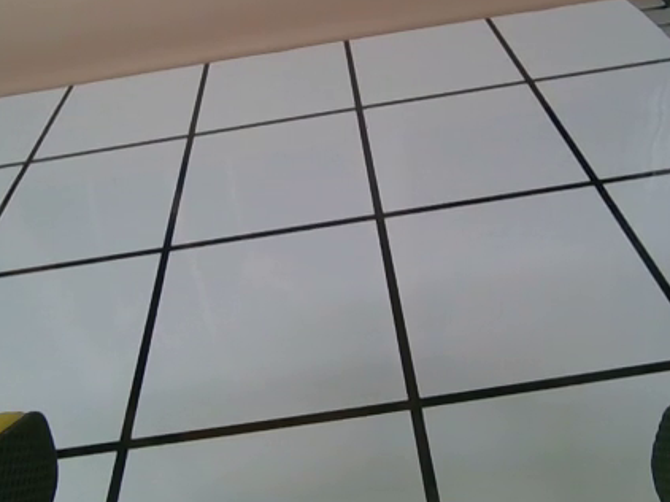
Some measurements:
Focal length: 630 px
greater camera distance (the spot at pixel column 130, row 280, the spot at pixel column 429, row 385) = The spot at pixel column 130, row 280
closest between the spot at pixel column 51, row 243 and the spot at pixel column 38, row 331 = The spot at pixel column 38, row 331
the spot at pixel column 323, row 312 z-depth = 0.252 meters
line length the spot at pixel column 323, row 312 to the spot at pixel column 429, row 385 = 0.054 meters
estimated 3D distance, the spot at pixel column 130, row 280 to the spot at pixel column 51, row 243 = 0.059 meters
